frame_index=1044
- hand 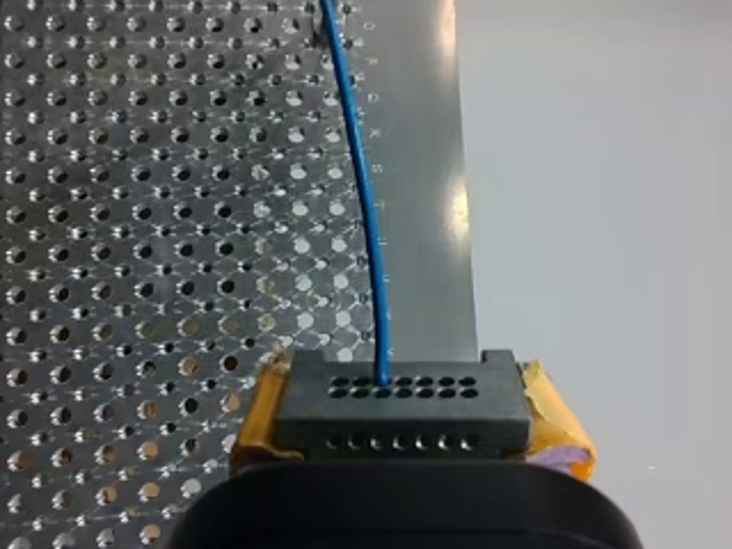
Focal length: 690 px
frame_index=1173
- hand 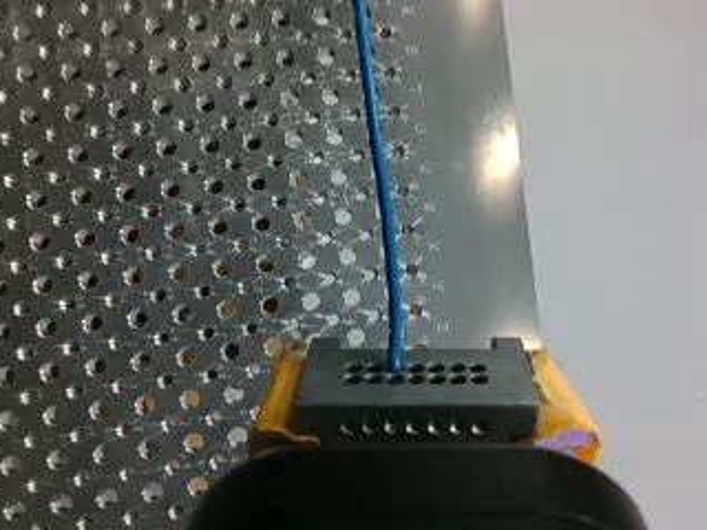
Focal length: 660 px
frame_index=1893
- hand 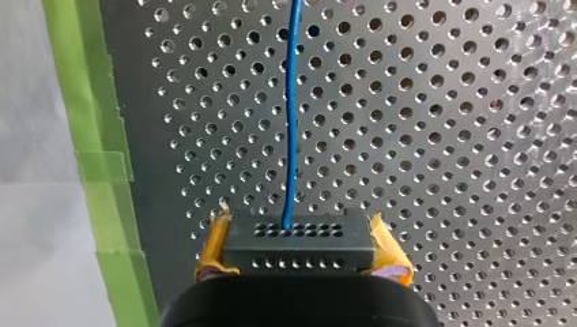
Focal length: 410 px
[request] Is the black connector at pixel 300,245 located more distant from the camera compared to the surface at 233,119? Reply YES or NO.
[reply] NO
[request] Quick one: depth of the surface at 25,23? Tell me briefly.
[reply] The surface at 25,23 sits about 28.7 centimeters away.
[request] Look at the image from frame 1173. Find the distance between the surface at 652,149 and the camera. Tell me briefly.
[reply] It's 35.2 centimeters away.
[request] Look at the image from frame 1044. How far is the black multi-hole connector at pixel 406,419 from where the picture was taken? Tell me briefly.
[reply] About 10.7 centimeters.
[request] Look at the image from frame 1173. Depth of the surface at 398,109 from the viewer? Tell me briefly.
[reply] It's about 33.3 centimeters away.
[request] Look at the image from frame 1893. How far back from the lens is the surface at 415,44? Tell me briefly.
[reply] Roughly 27.0 centimeters from the viewpoint.
